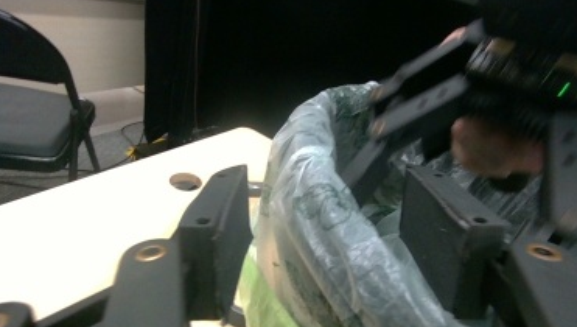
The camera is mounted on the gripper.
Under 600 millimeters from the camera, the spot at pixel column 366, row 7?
no
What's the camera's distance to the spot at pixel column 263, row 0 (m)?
1.381 meters, roughly.
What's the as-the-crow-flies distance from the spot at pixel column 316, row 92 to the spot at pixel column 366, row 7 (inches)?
Looks like 14.1 inches.
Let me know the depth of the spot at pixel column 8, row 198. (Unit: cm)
Around 126.0 centimeters.
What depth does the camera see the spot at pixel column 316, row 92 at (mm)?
Around 1365 millimeters.
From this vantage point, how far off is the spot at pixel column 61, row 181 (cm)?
About 140.4 centimeters from the camera.
